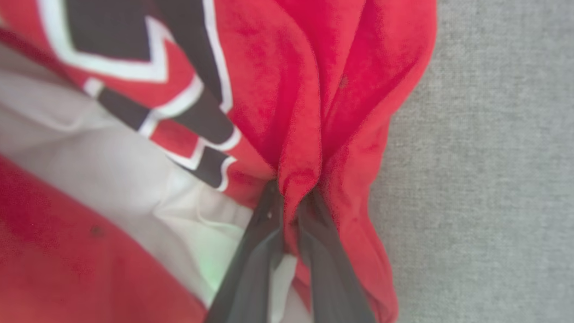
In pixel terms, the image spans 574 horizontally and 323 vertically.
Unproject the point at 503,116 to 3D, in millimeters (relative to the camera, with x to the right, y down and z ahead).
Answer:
(65, -14, 75)

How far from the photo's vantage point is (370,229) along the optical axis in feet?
0.29

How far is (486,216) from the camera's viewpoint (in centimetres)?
8.1

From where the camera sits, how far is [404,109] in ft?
0.26

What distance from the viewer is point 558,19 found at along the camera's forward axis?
0.227 ft

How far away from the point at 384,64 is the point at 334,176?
0.122 feet

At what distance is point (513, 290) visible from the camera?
0.275 ft

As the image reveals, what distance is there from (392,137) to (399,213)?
0.03 metres

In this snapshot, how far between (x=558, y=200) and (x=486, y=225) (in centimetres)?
2.4

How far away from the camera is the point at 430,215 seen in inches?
3.29

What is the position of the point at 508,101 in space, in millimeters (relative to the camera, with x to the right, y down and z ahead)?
(66, -18, 75)

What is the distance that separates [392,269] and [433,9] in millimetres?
82

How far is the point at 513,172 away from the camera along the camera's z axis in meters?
0.08

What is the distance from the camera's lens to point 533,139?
75 millimetres

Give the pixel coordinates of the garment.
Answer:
(305, 87)
